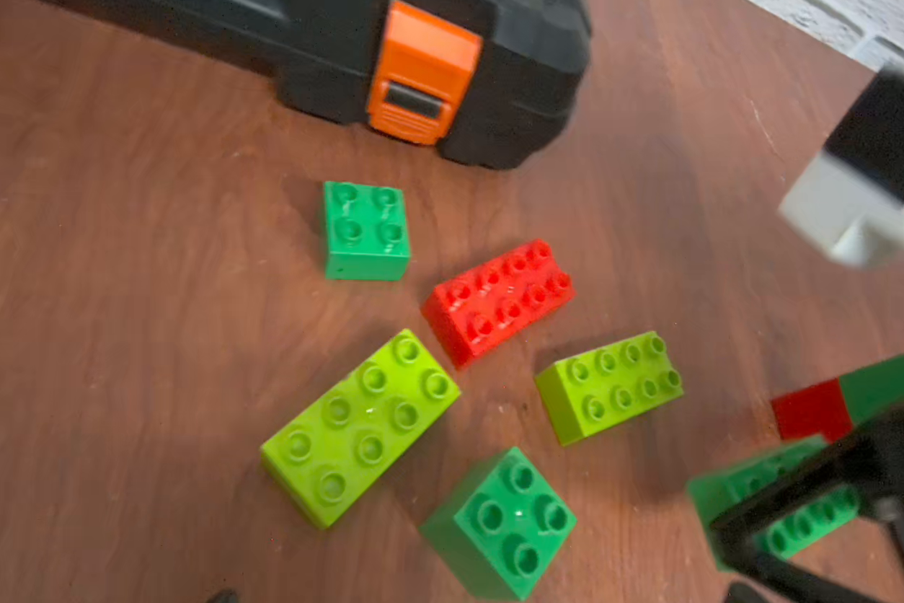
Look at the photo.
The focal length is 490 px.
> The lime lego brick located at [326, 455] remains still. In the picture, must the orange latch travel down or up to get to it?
Down.
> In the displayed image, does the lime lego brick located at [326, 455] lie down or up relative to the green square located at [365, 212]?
Down.
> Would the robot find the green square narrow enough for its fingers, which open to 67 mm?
Yes.
